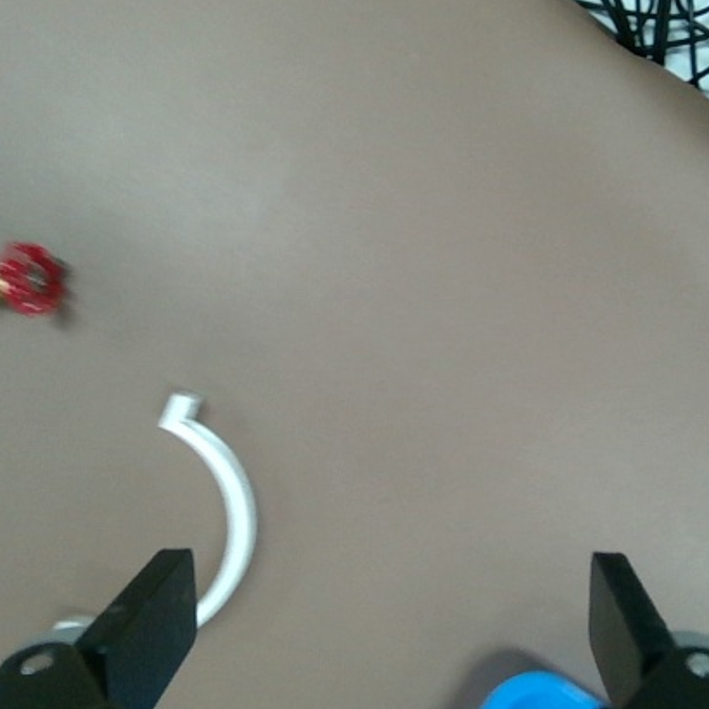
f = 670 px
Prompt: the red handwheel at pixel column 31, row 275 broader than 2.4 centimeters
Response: yes

